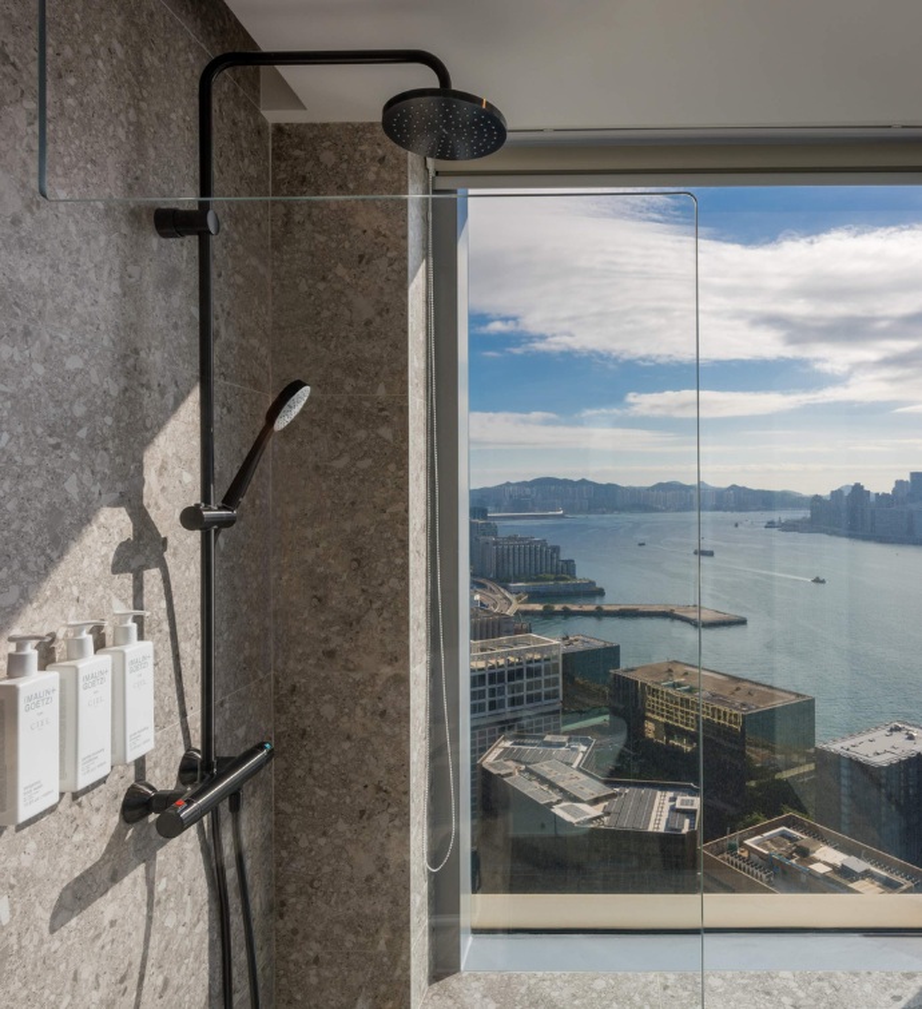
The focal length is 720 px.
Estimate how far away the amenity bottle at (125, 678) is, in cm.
85.4
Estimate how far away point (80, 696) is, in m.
0.804
